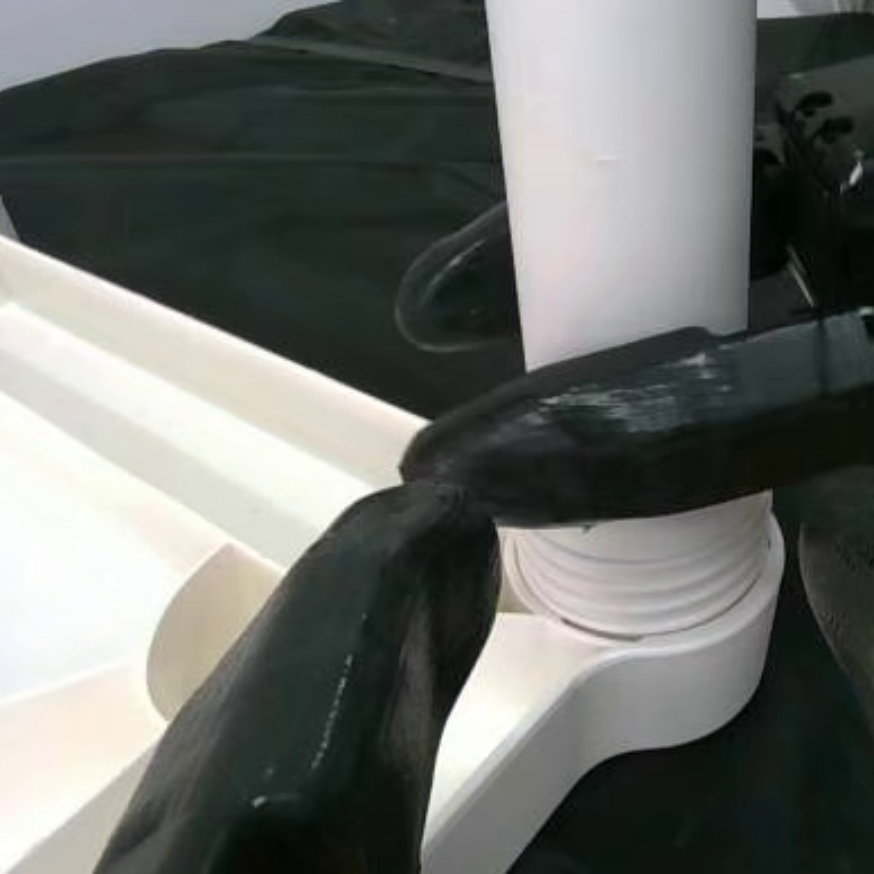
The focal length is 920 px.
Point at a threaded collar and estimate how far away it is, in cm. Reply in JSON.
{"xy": [640, 573], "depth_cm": 16.6}
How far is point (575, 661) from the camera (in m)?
0.173
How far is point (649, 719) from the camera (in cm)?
18.2
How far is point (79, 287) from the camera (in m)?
0.300
